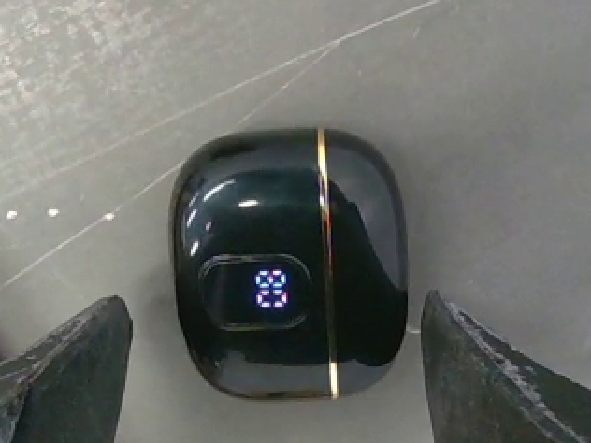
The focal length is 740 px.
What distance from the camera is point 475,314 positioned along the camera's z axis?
0.158 metres

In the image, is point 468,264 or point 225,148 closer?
point 225,148

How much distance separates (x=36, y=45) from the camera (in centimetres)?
14.3

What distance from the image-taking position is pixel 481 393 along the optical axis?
0.351ft

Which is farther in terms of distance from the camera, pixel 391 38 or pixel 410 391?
pixel 410 391

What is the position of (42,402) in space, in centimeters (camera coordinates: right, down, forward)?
(-3.4, 2.4, 9.7)

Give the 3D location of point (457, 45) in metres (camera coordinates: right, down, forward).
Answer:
(0.032, -0.034, 0.143)

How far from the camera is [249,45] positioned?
143mm

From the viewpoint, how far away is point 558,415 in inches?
3.51

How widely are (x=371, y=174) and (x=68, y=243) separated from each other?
0.067 metres

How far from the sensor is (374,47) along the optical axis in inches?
5.62

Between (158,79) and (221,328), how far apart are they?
51mm

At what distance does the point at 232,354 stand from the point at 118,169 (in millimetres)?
45

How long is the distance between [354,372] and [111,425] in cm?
4.6

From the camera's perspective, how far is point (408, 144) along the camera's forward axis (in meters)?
0.148

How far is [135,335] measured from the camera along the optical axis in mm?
160

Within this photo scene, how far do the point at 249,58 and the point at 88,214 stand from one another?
0.152 ft

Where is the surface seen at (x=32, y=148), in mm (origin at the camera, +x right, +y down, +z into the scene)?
(-54, -15, 149)

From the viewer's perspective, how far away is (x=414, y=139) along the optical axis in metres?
0.148

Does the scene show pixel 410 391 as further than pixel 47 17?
Yes

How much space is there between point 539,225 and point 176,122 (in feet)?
0.254
